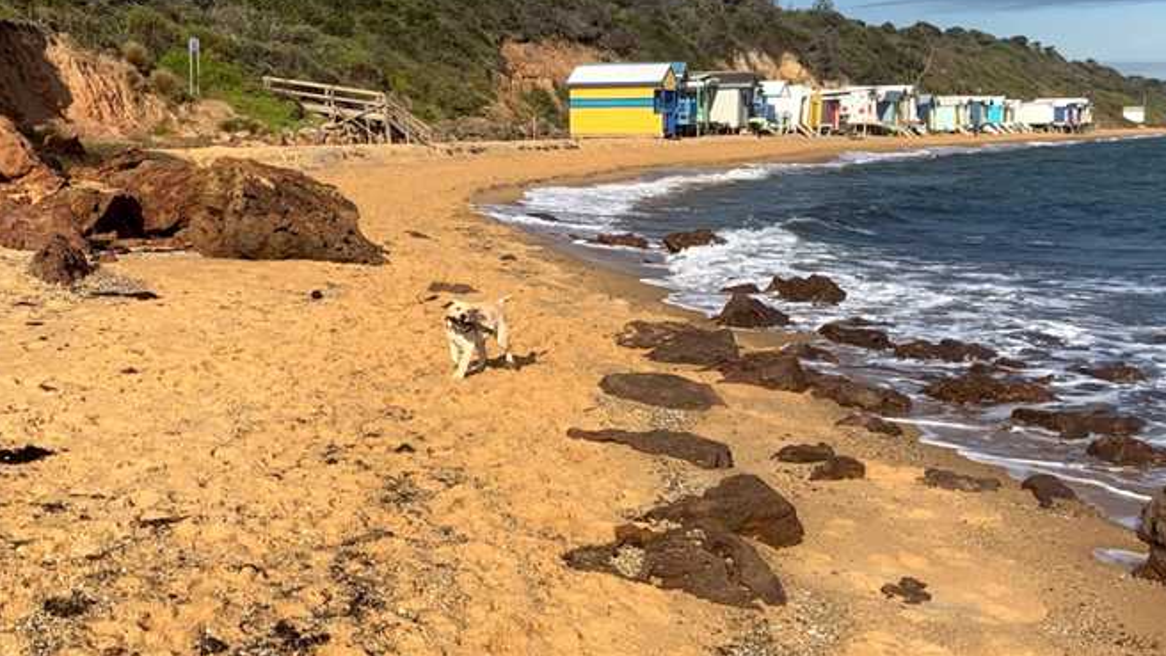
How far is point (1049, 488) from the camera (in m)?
7.03
